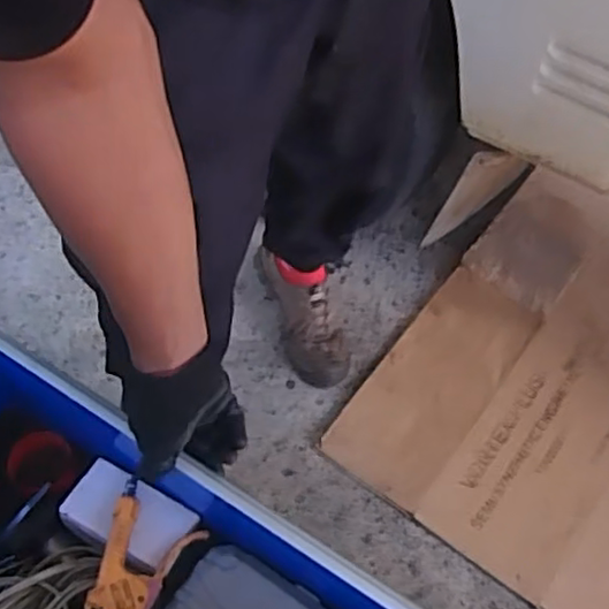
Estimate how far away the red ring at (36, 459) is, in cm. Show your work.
Edge pixels: (5, 463), (76, 463)
True span ≈ 7.2 cm
Span in pixels = 76 - 5 = 71 px
Focal length ≈ 760 px
Distance from the camera = focal length × true span / span in pixels = 760 × 7.2 / 71 = 77.1 cm
